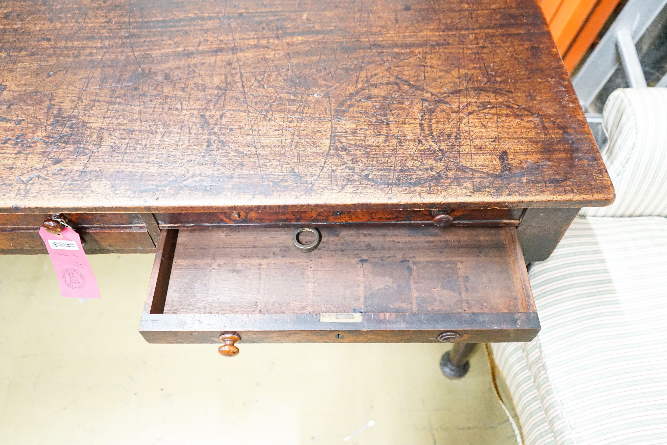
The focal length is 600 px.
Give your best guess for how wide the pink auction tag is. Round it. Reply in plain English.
It measures about 6 cm.

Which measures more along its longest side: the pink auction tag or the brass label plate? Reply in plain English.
That would be the pink auction tag.

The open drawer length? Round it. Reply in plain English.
My estimate is 58 cm.

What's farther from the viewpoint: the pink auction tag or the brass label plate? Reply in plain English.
Probably the pink auction tag.

